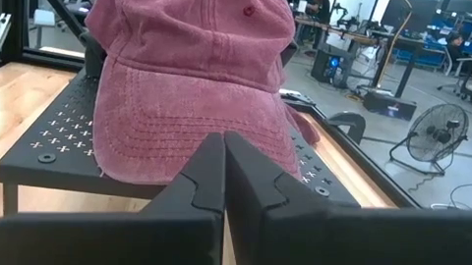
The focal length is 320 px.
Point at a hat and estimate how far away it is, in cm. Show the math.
Pixel: (190, 22)
Edge pixels: (107, 55), (286, 45)
Size in the image = √((286 − 107)² + (55 − 45)²) = 179 px
Physical size ≈ 13.2 cm
Depth = focal length × physical size / size in the image = 320 × 13.2 / 179 = 23.6 cm
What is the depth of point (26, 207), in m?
0.321
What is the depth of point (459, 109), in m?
2.583
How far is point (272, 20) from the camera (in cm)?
24.5
